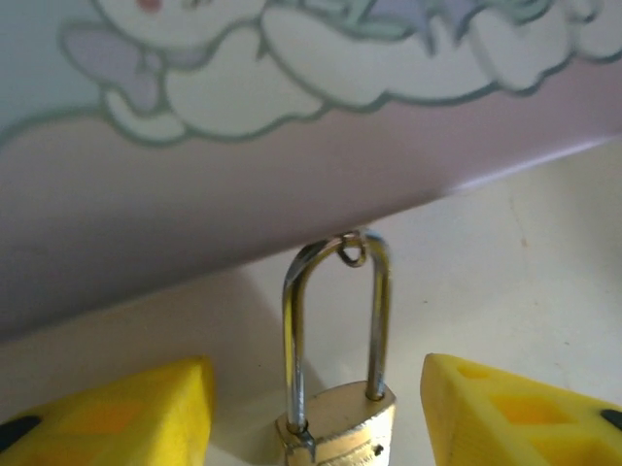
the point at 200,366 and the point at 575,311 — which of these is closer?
the point at 200,366

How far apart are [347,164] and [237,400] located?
85 millimetres

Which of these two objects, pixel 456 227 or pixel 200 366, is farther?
pixel 456 227

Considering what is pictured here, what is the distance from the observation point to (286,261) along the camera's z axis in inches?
4.32

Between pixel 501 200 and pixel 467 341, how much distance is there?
0.054 metres

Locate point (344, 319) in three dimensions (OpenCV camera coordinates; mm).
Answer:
(10, 26, 114)

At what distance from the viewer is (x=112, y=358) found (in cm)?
9.1

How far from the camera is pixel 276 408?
0.340 feet

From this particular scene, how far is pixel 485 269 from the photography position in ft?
0.449

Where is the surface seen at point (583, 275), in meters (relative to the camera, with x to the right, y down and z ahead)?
(0.112, 0.018, 0.156)

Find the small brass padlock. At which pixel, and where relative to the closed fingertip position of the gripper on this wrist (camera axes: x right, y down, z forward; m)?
[340,434], offset (0.005, 0.011, -0.006)

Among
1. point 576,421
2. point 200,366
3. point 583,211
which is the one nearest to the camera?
point 576,421

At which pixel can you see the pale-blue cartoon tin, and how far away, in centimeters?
[292, 146], 3.5 centimeters

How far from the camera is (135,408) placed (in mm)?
70

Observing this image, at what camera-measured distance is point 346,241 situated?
0.226ft

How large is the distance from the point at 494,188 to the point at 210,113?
135 mm

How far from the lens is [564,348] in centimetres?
14.7

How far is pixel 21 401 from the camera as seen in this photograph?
83 millimetres

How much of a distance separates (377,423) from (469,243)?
0.240 ft
